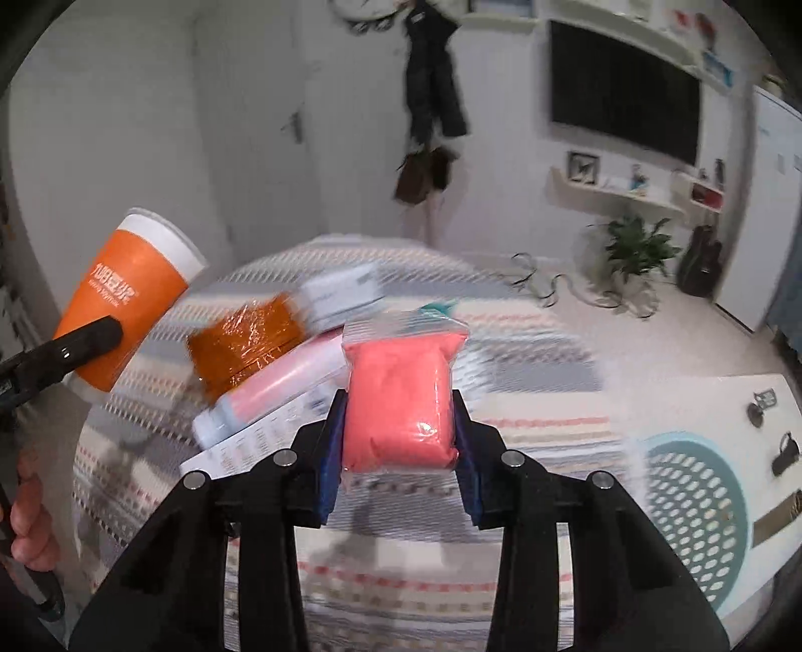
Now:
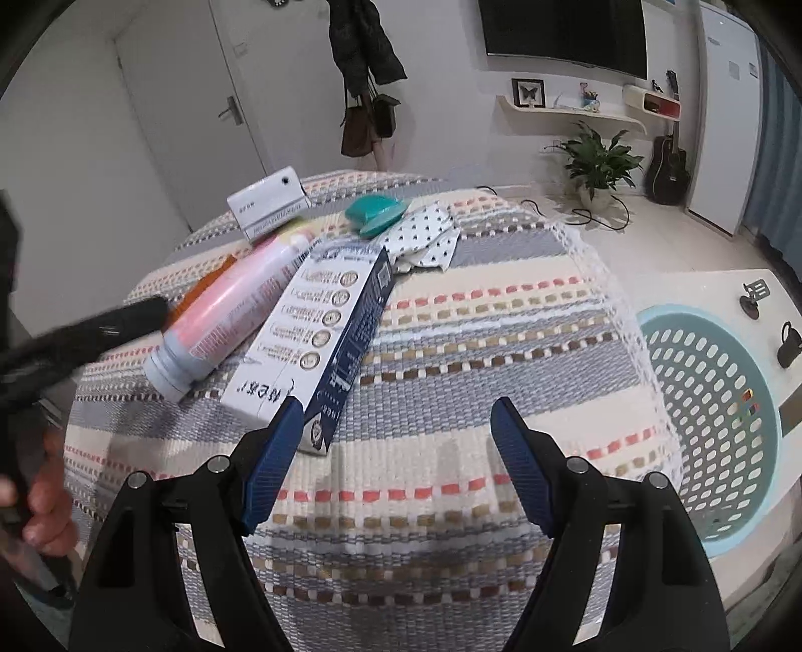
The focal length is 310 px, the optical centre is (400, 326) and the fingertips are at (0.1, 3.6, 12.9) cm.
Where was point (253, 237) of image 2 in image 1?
[324, 329]
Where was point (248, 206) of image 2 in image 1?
[326, 297]
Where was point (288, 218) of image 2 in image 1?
[359, 319]
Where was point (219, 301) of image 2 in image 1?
[280, 382]
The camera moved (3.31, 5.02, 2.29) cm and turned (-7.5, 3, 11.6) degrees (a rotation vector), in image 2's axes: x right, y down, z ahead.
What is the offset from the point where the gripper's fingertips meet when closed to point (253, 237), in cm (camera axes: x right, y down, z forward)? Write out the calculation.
In image 1: (324, 329)
Lens distortion: too large to triangulate
Depth by eye ~ 19.9 cm
Right of the camera ~ -10.6 cm
Down from the camera ~ -6.4 cm
Offset = (right, down, depth) - fingertips = (-10.6, -6.4, 19.9) - (0.1, 3.6, 12.9) = (-10.7, -10.0, 7.0) cm
Between the fingers? no
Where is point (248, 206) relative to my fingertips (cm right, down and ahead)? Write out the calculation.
In image 1: (326, 297)
Lens distortion: too large to triangulate
Depth by eye ~ 18.5 cm
Right of the camera ~ -10.6 cm
Down from the camera ~ -8.3 cm
Offset = (right, down, depth) - fingertips = (-10.6, -8.3, 18.5) - (0.1, 3.6, 12.9) = (-10.7, -11.9, 5.6) cm
Between the fingers? no
